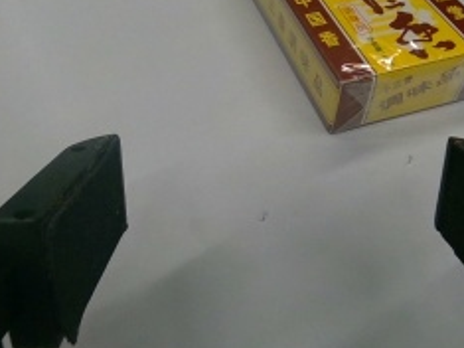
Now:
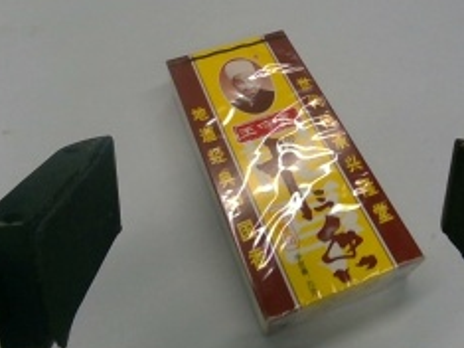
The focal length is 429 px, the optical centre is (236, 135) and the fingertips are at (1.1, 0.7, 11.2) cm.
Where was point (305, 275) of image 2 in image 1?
[379, 51]
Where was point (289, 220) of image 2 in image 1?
[359, 13]
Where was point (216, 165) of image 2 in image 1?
out of view
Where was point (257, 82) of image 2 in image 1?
out of view
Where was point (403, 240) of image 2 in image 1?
out of view
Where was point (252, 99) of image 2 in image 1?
out of view
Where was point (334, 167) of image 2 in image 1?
out of view
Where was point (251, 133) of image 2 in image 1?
out of view
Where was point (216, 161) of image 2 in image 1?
out of view
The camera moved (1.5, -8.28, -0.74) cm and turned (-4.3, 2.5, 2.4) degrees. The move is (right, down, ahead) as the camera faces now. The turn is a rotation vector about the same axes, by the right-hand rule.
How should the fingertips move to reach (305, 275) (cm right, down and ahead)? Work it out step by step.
In image 1: (379, 51)
Lens distortion: small
Corrected for the turn = (379, 51) rotated by (4.3, -2.5, -2.4) degrees = (357, 13)
Disparity in y = 13 − 275 = -262 px
Pixels from centre = 13 − 135 = -122 px
Depth = (focal length × move down − pixels from centre × move ahead) ÷ disparity = (429 × (-8.28) − (-122) × (-0.74)) ÷ (-262) = (-3552.12 − 90.28) ÷ (-262) = -3642.4 ÷ (-262) = 13.9 cm
Right of the camera = (x − centre x) × depth ÷ focal length = (305 − 236) × 13.9 ÷ 429 = 2.2 cm
Down from the camera = (y − centre y) × depth ÷ focal length = (275 − 135) × 13.9 ÷ 429 = 4.5 cm
Offset = (right, down, depth) − fingertips = (2.2, 4.5, 13.9) − (1.1, 0.7, 11.2) = (1.1, 3.8, 2.7) cm
Between the fingers? no
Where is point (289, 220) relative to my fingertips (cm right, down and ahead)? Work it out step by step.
In image 1: (359, 13)
Lens distortion: small
Corrected for the turn = (359, 13) rotated by (4.3, -2.5, -2.4) degrees = (336, -26)
Disparity in y = -26 − 220 = -246 px
Pixels from centre = -26 − 135 = -161 px
Depth = (focal length × move down − pixels from centre × move ahead) ÷ disparity = (429 × (-8.28) − (-161) × (-0.74)) ÷ (-246) = (-3552.12 − 119.14) ÷ (-246) = -3671.26 ÷ (-246) = 14.9 cm
Right of the camera = (x − centre x) × depth ÷ focal length = (289 − 236) × 14.9 ÷ 429 = 1.8 cm
Down from the camera = (y − centre y) × depth ÷ focal length = (220 − 135) × 14.9 ÷ 429 = 3.0 cm
Offset = (right, down, depth) − fingertips = (1.8, 3.0, 14.9) − (1.1, 0.7, 11.2) = (0.7, 2.3, 3.7) cm
Between the fingers? no
